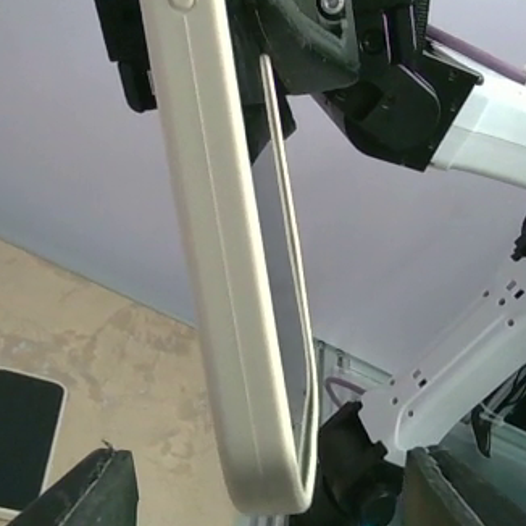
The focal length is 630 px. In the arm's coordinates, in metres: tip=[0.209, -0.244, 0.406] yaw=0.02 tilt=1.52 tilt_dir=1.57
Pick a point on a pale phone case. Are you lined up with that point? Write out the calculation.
Pale phone case: at (260, 360)
Where the gripper would land if lowered straight down: (268, 481)
Offset right in the picture ~ -0.008 m
Offset up in the picture ~ 0.008 m
Picture right, in the arm's axes = (cos(yaw), sin(yaw)) = (cos(0.02), sin(0.02)) = (1.000, 0.020)
Picture up, in the arm's axes = (-sin(yaw), cos(yaw)) = (-0.020, 1.000)
Move = offset right * picture right + offset up * picture up = -0.008 * (1.000, 0.020) + 0.008 * (-0.020, 1.000) = (-0.008, 0.008) m
New position = tip + move = (0.209, -0.244) + (-0.008, 0.008) = (0.201, -0.236) m
Length of the move = sqrt((-0.008)**2 + 0.008**2) = 0.011 m
Lined up (within 0.02 m)? 0.011 < 0.02, so yes
